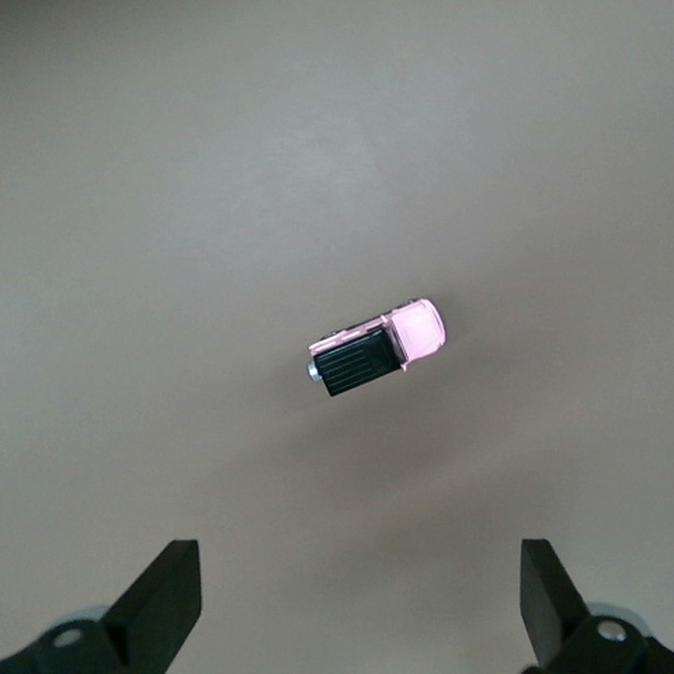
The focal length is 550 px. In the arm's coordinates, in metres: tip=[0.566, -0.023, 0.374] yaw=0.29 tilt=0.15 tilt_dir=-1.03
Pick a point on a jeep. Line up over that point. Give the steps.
Jeep: at (374, 353)
Where the gripper would land: (369, 319)
Offset right in the picture: about 0.004 m
Offset up in the picture: about -0.025 m
Picture right, in the arm's axes = (cos(yaw), sin(yaw)) = (cos(0.29), sin(0.29)) = (0.958, 0.286)
Picture up, in the arm's axes = (-sin(yaw), cos(yaw)) = (-0.286, 0.958)
Move = offset right * picture right + offset up * picture up = 0.004 * (0.958, 0.286) + (-0.025) * (-0.286, 0.958) = (0.011, -0.023) m
New position = tip + move = (0.566, -0.023) + (0.011, -0.023) = (0.577, -0.046) m
Length of the move = sqrt(0.011^2 + (-0.023)^2) = 0.025 m
Lined up before the move (within 0.02 m)? 0.025 >= 0.02, so no
